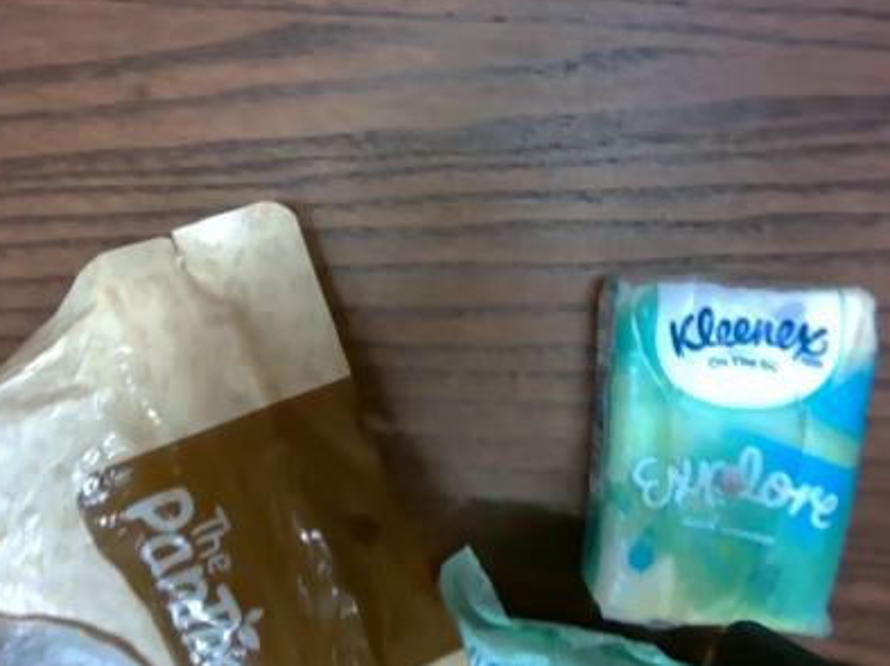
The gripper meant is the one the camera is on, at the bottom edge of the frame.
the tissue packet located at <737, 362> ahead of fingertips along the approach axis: 66 mm
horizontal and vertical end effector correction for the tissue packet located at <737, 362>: right 76 mm, then up 15 mm
